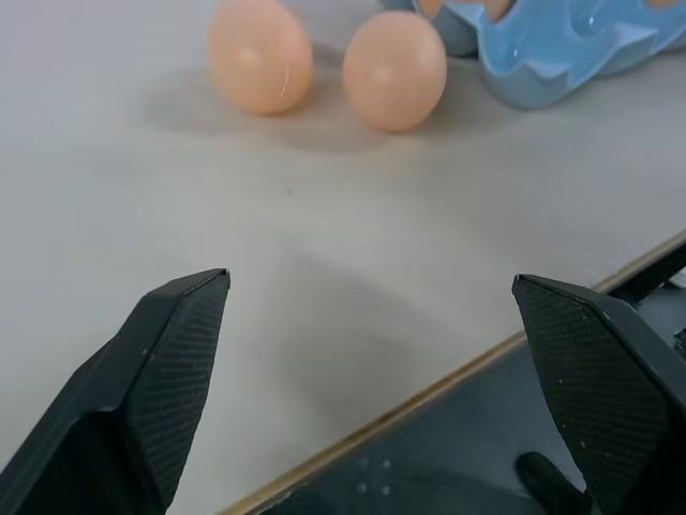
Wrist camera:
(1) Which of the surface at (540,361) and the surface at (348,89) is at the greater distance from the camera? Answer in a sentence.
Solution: The surface at (348,89) is the more distant one.
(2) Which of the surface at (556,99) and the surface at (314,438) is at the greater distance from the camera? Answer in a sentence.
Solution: The surface at (556,99) is the more distant one.
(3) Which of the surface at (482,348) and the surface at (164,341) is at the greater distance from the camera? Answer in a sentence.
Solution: The surface at (482,348) is the more distant one.
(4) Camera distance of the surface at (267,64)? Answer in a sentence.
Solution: It's about 164 millimetres away.
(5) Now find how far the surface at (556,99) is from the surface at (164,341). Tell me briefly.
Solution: Somewhere around 208 millimetres.
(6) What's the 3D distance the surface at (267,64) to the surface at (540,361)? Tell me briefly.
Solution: Somewhere around 142 millimetres.
